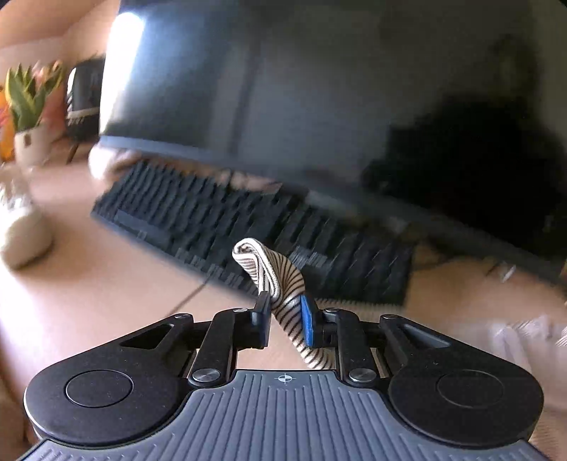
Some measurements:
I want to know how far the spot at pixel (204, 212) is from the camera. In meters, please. 0.287 meters or so.
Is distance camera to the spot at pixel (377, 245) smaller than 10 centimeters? no
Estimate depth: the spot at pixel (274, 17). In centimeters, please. Close to 20.1 centimeters.
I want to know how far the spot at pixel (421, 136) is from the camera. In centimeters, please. Roughly 19.8 centimeters from the viewpoint.
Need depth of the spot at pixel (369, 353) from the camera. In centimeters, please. The depth is 6.7 centimeters.
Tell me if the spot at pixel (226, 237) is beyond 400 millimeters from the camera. no
